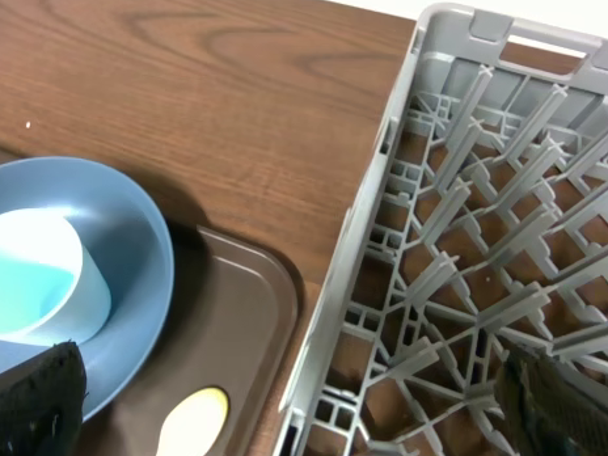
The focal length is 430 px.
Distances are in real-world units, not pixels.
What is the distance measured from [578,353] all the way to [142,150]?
0.37 metres

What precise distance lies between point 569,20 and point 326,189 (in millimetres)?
303

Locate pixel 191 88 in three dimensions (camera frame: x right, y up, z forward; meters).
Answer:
(-0.110, 0.137, 0.412)

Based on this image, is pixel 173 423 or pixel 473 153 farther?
pixel 473 153

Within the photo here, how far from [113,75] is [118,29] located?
2.69 inches

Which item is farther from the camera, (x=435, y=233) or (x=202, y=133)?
(x=202, y=133)

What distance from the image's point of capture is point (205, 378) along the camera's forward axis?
29.1 centimetres

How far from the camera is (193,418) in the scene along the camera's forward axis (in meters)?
0.28

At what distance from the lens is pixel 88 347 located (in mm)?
293

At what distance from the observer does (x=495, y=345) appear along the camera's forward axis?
0.984 ft

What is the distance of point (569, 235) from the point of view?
0.35 m

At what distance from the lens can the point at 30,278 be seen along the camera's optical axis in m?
0.29

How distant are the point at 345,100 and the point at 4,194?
0.990ft

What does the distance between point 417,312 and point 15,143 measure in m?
0.38

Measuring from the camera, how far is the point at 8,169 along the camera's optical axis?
0.30 m

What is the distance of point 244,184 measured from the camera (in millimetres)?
366

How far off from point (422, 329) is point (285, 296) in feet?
0.33

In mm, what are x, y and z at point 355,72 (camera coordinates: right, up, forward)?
(52, 157, 431)

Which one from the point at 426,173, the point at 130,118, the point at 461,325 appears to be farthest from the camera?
the point at 130,118

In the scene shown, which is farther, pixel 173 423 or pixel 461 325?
pixel 461 325

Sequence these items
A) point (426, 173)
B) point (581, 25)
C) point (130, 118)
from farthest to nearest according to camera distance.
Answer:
point (581, 25) > point (130, 118) > point (426, 173)

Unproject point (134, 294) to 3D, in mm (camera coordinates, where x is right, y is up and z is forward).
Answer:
(-126, -49, 309)

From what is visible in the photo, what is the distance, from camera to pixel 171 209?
352 mm
